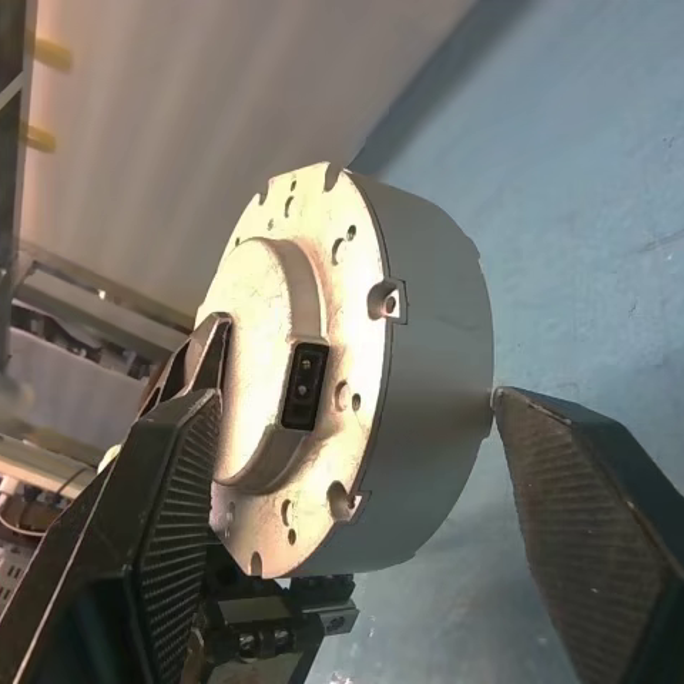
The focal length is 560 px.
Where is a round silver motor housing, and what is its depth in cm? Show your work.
Position in the image: (349, 284)
Endpoints: (333, 166), (361, 570)
Apparent span = √((361 - 333)² + (570 - 166)²) = 405 px
Physical span ≈ 8.2 cm
Depth = focal length × physical span / apparent span = 560 × 8.2 / 405 = 11.3 cm
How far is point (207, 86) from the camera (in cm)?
69.1
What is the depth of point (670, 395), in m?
0.182
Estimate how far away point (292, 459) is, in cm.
11.0
